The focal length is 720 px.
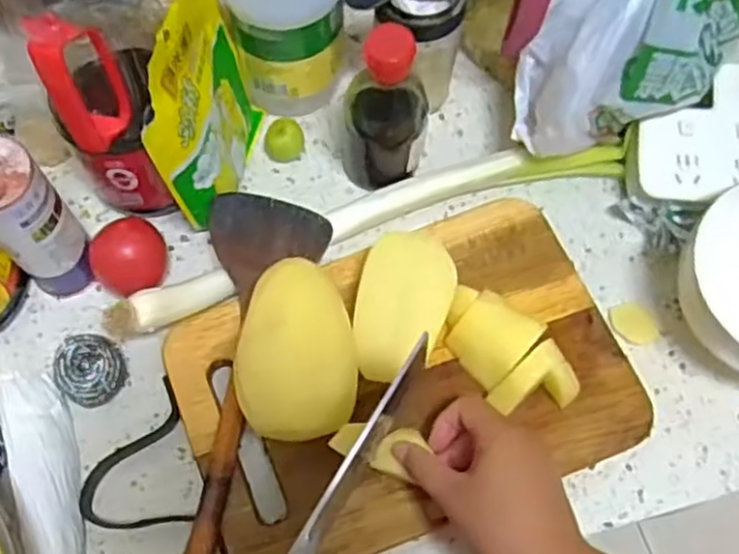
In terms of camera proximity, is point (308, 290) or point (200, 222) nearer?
point (308, 290)

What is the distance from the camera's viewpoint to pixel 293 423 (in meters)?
0.438

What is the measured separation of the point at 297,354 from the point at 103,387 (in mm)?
149

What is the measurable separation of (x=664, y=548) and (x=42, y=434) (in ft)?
3.776

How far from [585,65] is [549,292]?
157mm

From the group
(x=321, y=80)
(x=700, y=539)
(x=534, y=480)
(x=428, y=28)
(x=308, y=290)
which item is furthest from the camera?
(x=700, y=539)

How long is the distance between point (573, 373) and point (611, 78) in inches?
8.10

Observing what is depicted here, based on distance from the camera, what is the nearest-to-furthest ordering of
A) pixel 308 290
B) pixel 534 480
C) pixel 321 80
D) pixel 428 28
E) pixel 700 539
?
pixel 534 480 → pixel 308 290 → pixel 428 28 → pixel 321 80 → pixel 700 539

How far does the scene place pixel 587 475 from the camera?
507mm

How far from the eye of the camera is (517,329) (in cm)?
49.7

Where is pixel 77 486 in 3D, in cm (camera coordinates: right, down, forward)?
(-20.3, 14.6, 47.5)

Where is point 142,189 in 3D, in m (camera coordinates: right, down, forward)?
(-0.168, -0.065, 0.523)

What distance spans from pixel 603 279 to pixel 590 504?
6.61 inches

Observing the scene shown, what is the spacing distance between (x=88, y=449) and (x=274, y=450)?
0.458ft

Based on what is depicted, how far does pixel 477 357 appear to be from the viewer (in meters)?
0.499

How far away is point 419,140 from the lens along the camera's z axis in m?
0.557

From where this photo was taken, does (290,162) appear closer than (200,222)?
No

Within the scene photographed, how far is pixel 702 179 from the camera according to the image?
1.840 feet

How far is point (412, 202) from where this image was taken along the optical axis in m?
0.577

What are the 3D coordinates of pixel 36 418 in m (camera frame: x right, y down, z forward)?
(-0.231, 0.098, 0.473)

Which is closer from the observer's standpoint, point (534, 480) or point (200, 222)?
point (534, 480)

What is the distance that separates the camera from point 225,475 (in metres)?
0.467

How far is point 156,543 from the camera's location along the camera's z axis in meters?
0.471
